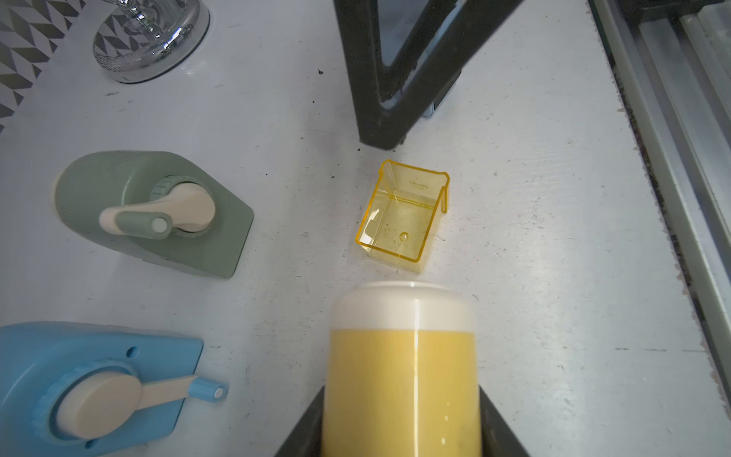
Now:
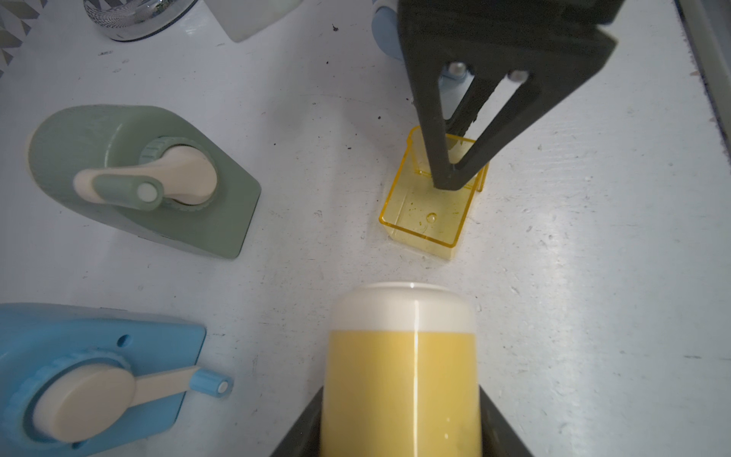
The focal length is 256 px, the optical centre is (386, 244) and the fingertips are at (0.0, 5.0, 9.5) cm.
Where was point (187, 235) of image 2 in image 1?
[189, 258]
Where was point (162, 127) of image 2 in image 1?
[170, 168]
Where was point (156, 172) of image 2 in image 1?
[165, 207]
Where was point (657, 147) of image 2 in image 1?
[592, 172]
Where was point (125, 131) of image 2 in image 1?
[139, 173]
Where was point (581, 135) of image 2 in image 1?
[530, 163]
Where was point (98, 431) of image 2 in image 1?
[111, 429]
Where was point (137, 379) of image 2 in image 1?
[143, 385]
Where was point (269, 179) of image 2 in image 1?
[261, 206]
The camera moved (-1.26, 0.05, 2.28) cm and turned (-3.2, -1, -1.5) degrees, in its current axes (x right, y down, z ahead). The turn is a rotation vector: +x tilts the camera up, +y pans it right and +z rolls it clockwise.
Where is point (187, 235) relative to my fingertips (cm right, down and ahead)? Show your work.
Match in image 1: (189, 258)
Lens distortion: small
Without the rotation = (189, 258) rotated by (3.2, 1, 1.5) degrees = (196, 239)
Shift in x = 196 - 187 = 9 px, too small to triangulate
Estimated depth: about 14.1 cm
Right of the camera = (x - centre x) * depth / focal length = (187 - 386) * 14.1 / 256 = -11.0 cm
Down from the camera = (y - centre y) * depth / focal length = (235 - 244) * 14.1 / 256 = -0.5 cm
Offset = (right, down, depth) - fingertips = (-11.0, -0.5, 14.1) - (0.0, 5.0, 9.5) = (-11.0, -5.5, 4.6) cm
Between the fingers? no
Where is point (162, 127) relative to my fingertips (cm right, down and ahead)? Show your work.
Match in image 1: (170, 168)
Lens distortion: small, but non-square pixels can throw off triangulation
Estimated depth: about 12.2 cm
Right of the camera: about -10.7 cm
Down from the camera: about -5.2 cm
Offset = (right, down, depth) - fingertips = (-10.7, -5.2, 12.2) - (0.0, 5.0, 9.5) = (-10.7, -10.2, 2.7) cm
Between the fingers? no
